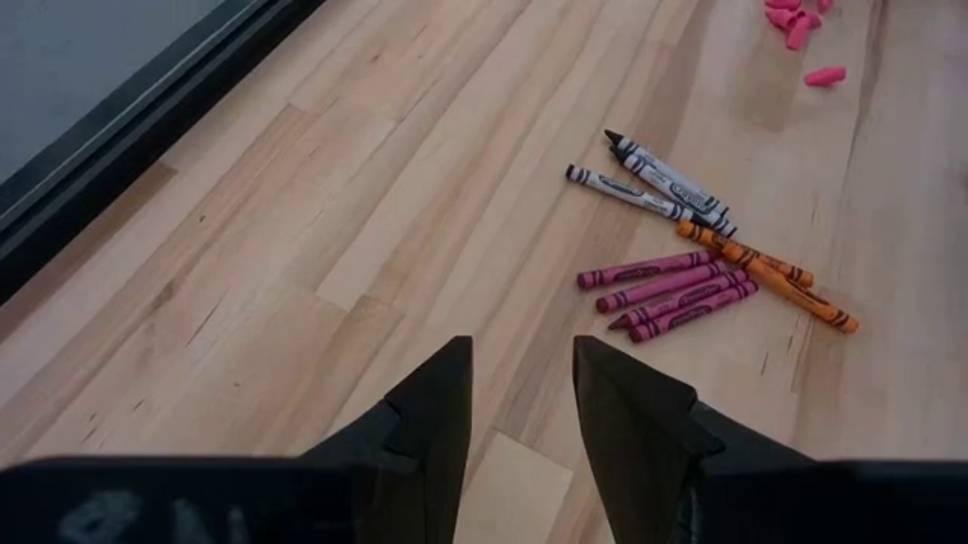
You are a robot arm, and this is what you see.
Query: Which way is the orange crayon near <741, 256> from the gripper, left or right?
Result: right
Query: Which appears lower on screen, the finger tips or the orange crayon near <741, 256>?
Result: the finger tips
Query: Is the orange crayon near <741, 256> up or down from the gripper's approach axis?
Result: down
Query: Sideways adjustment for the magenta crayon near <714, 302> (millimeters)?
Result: right 115 mm
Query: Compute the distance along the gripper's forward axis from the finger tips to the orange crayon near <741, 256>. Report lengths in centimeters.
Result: 17.2 cm
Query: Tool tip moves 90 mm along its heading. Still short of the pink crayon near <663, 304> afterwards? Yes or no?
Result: yes
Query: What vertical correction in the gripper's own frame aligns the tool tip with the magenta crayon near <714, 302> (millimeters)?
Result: down 51 mm
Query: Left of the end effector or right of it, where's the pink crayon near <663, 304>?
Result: right
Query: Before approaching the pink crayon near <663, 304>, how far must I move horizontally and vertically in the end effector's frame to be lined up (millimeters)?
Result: right 85 mm, down 50 mm
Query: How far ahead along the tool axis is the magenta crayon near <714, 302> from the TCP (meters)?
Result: 0.154 m
